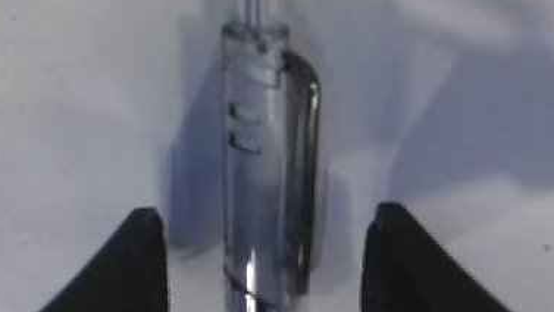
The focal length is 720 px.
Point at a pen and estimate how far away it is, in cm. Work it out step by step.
Pixel: (271, 84)
Opposite edges: (225, 202), (314, 202)
Span in pixels = 314 - 225 = 89 px
True span ~ 1.5 cm
Distance from the camera = focal length * true span / span in pixels = 720 * 1.5 / 89 = 12.1 cm
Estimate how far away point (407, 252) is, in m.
0.098
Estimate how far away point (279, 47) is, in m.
0.113
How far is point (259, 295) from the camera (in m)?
0.122
